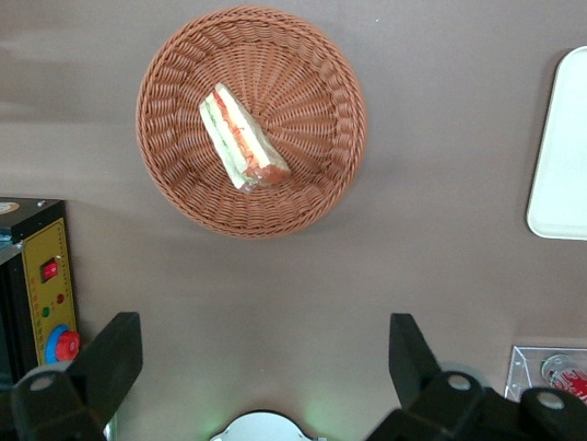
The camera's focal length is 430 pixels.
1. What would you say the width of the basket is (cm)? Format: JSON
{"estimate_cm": 29.0}
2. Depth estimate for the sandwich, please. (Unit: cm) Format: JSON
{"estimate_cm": 49.8}
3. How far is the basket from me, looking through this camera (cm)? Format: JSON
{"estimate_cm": 55.1}
